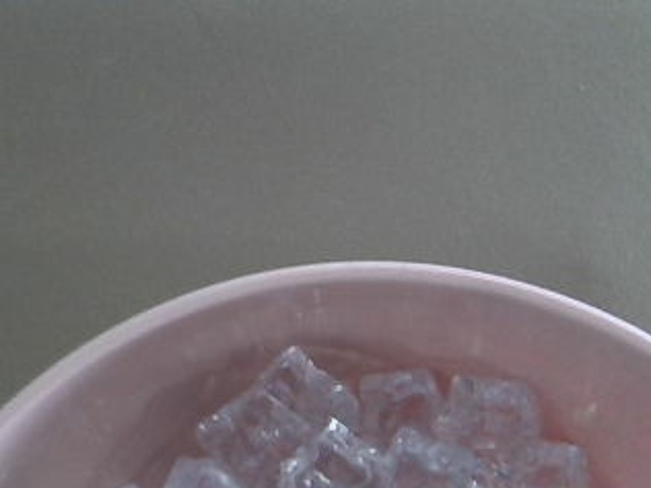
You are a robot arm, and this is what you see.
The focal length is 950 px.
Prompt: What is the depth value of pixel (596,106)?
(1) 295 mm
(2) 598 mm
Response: (1)

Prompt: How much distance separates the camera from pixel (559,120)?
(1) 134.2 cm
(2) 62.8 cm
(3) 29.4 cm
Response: (3)

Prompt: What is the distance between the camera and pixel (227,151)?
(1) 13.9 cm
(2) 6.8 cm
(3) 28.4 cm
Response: (3)

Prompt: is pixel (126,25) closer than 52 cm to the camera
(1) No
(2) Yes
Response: (2)

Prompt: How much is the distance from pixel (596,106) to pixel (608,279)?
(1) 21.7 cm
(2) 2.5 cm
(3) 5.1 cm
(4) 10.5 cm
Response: (3)

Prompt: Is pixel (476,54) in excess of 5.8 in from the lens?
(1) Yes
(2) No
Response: (1)

